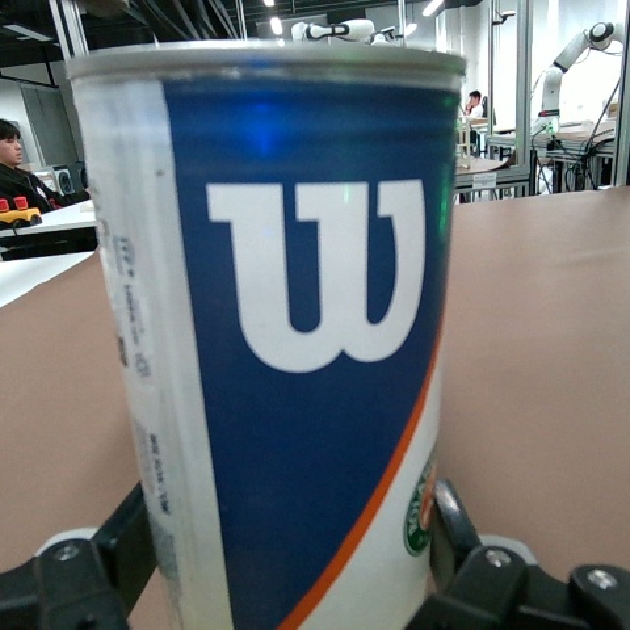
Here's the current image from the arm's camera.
Question: Report the depth value at the can at 271,180.
A) 40 millimetres
B) 114 millimetres
C) 80 millimetres
D) 57 millimetres
Answer: C

